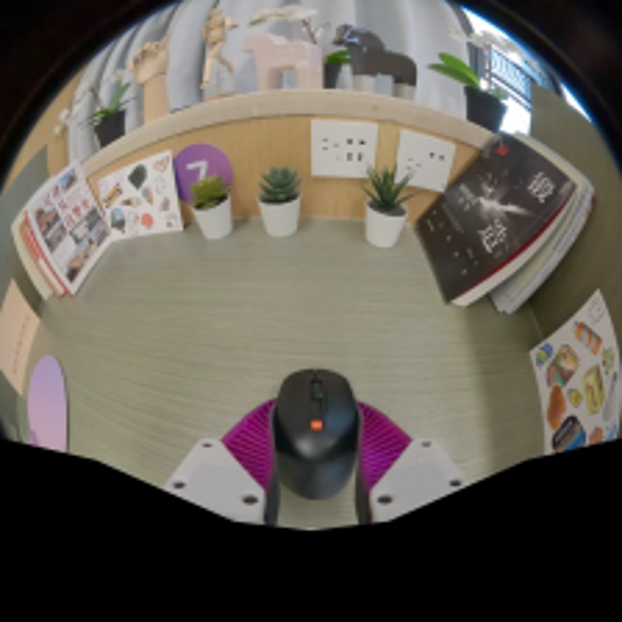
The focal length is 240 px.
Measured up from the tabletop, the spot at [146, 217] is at 37 millimetres.
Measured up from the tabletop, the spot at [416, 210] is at 31 millimetres.
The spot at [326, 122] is 161 millimetres above the tabletop.
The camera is 209 millimetres above the tabletop.
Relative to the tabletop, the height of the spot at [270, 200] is 55 millimetres.
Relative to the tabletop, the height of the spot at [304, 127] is 153 millimetres.
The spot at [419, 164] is 116 millimetres above the tabletop.
